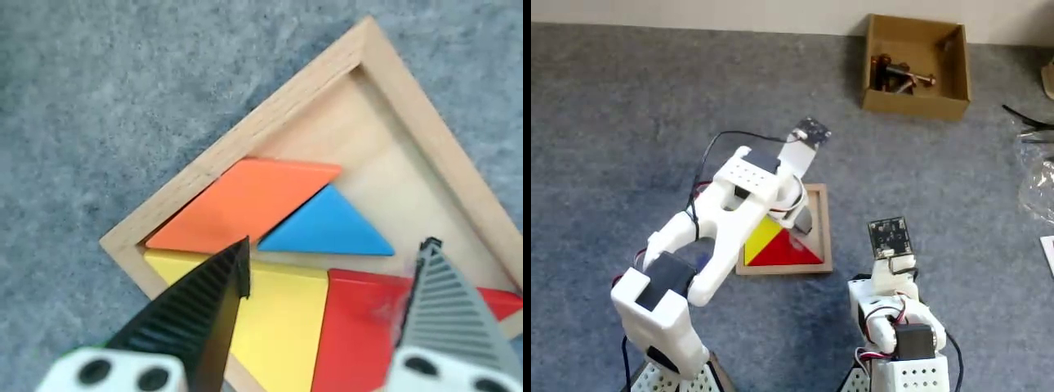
[request] Checking: how far is point <104, 363> from my camera right now in mm? Use a full sentence.
[reply] Point <104, 363> has a depth from the camera of 74 mm.
[request] Kindly provide the distance between point <87, 267> and the red triangle near <360, 326>. (Unit: mm) Use a full sentence.
[reply] distance from point <87, 267> to the red triangle near <360, 326> is roughly 109 mm
[request] How far back from the lens is the orange parallelogram near <240, 204> in mm? Use a full sentence.
[reply] The orange parallelogram near <240, 204> appears at a camera distance of 127 mm.
[request] Find the depth of the blue triangle near <326, 229>. (Unit: mm) Use a full sentence.
[reply] From the lens, the blue triangle near <326, 229> is about 127 mm away.
[request] Which is the far one, point <87, 267> or point <218, 12>? Use a full sentence.
[reply] Depth comparison of point <87, 267> and point <218, 12>: the farther is point <87, 267>.
[request] If I'm looking through this camera, how far away is point <341, 212> in mm? Use a full sentence.
[reply] Point <341, 212> is at a depth of 125 mm.
[request] What distance separates the red triangle near <360, 326> from the camera in mm? Use a full sentence.
[reply] The estimated depth of the red triangle near <360, 326> from the camera is 135 mm.
